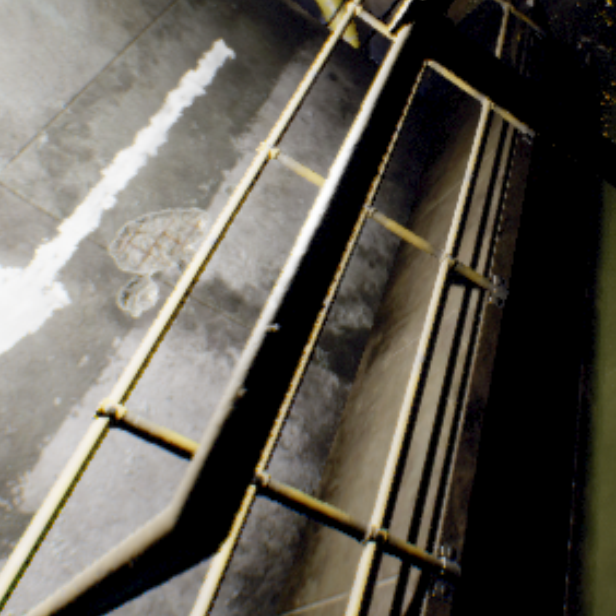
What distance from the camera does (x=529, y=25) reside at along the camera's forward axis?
4.69 metres

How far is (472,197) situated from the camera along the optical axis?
163 inches

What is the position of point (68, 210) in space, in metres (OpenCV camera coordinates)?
(-1.24, -0.57, 4.09)

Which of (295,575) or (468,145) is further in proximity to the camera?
(468,145)

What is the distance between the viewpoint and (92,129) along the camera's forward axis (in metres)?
4.31

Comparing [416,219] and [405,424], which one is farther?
[416,219]

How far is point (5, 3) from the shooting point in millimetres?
4072

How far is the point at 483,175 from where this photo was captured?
414 cm

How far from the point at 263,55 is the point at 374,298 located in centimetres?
208

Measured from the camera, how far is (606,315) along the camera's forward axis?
12.4ft

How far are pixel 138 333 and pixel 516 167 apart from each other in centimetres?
223

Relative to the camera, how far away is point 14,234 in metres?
3.91

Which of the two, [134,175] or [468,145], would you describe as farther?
[468,145]

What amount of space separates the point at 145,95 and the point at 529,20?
2730 mm

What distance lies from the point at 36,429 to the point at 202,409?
2.49 feet

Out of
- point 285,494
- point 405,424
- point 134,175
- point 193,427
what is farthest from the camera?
point 134,175

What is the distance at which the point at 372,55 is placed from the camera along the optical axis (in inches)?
462

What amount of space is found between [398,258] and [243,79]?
1726 mm

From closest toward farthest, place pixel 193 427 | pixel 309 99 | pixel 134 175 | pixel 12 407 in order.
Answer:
pixel 12 407, pixel 193 427, pixel 134 175, pixel 309 99

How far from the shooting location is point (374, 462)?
3.58m

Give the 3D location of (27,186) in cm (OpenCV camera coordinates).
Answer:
(-143, -68, 401)

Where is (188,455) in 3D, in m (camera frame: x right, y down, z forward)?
(-0.34, 0.42, 2.44)

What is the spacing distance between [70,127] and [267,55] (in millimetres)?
1716
